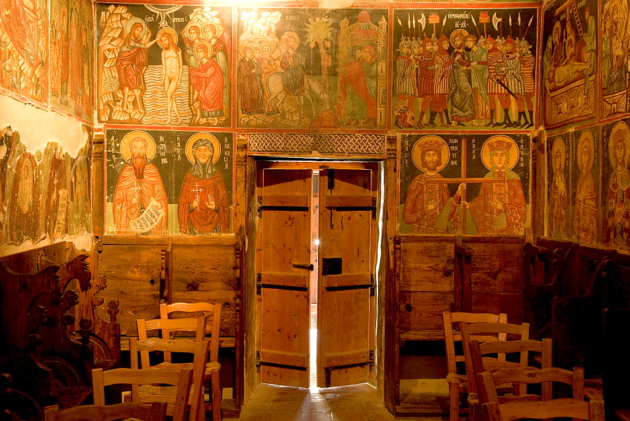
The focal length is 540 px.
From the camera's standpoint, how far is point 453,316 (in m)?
4.37

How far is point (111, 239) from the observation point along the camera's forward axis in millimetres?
5166

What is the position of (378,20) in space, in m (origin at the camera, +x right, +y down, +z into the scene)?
(0.61, -1.83, 5.23)

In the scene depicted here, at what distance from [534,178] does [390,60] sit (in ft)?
5.93

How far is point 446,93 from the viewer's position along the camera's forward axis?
17.3 feet

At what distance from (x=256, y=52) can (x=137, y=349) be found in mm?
2989

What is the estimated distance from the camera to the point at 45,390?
314cm

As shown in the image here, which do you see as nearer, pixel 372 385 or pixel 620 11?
pixel 620 11

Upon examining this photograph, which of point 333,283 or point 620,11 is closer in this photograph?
point 620,11

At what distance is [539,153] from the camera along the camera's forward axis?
5209mm

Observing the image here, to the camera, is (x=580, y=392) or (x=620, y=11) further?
(x=620, y=11)

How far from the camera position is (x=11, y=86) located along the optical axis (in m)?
3.50

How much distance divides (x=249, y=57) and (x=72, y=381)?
322 cm

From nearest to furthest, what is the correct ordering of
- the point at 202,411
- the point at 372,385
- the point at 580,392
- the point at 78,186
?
the point at 580,392 < the point at 202,411 < the point at 78,186 < the point at 372,385

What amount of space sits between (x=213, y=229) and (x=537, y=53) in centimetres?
356

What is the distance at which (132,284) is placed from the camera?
5.20 m

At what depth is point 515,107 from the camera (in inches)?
207

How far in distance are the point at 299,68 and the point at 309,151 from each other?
31.8 inches

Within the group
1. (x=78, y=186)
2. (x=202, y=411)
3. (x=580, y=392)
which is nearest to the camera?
(x=580, y=392)

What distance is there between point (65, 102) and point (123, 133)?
78 centimetres

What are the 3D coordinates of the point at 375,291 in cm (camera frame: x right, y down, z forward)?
(63, 85, 569)

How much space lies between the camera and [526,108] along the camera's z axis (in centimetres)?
525

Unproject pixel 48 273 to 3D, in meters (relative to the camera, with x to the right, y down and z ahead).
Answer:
(-1.66, 0.40, 3.40)
